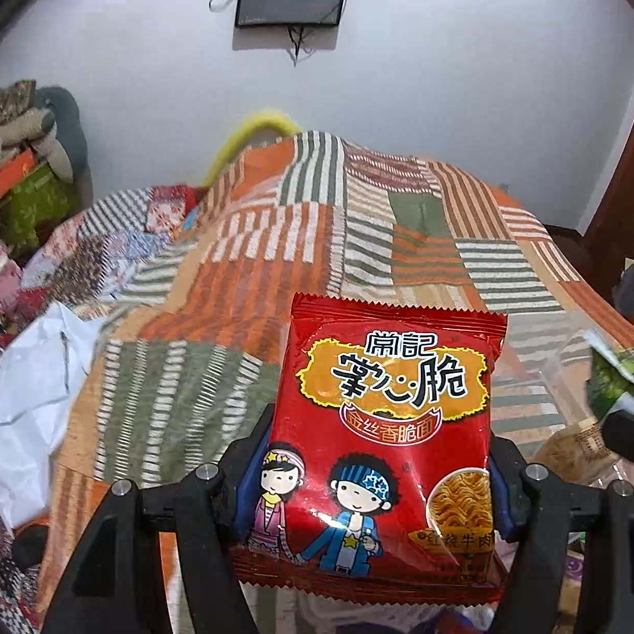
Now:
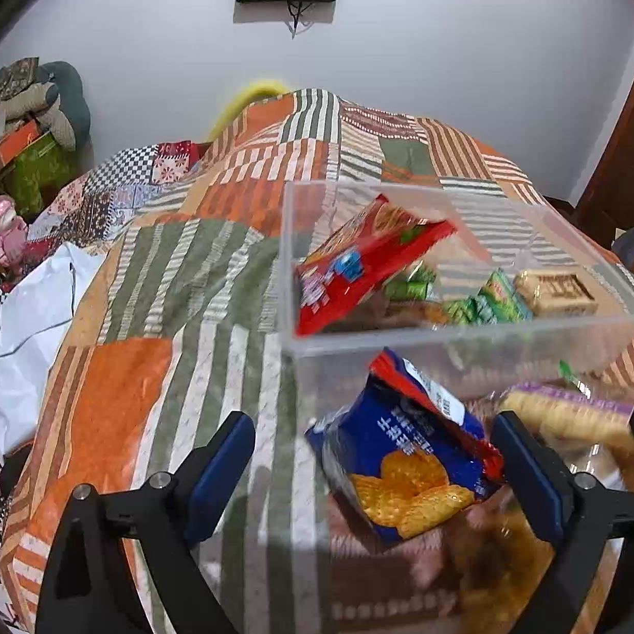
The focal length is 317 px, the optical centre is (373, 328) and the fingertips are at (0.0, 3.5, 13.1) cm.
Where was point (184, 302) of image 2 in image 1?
[180, 458]
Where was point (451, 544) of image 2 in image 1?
out of view
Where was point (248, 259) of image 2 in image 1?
[245, 409]
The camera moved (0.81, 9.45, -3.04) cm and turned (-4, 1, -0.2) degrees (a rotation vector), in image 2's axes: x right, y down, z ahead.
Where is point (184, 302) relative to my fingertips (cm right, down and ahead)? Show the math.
Match in image 1: (180, 458)
Lens distortion: too large to triangulate
Depth ≈ 20.3 cm
Right of the camera ≈ -14.0 cm
Down from the camera ≈ -1.9 cm
Offset = (right, down, depth) − fingertips = (-14.0, -1.9, 20.3) − (0.0, 3.5, 13.1) = (-14.0, -5.4, 7.2) cm
Between the fingers? no
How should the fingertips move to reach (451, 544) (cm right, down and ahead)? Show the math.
Match in image 1: out of view, so can't triangulate
Depth ≈ 12.6 cm
Right of the camera ≈ 3.8 cm
Down from the camera ≈ 10.7 cm
Offset = (right, down, depth) − fingertips = (3.8, 10.7, 12.6) − (0.0, 3.5, 13.1) = (3.8, 7.2, -0.5) cm
Between the fingers? no
